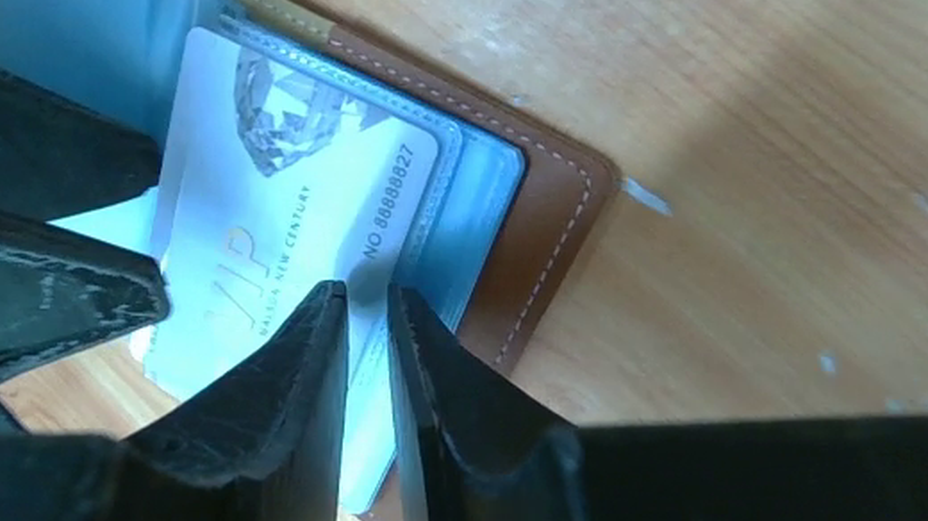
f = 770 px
range to the pale credit card at x=293, y=177 ... 5.9 in
side offset the pale credit card at x=293, y=177 ... 0.4 in to the left
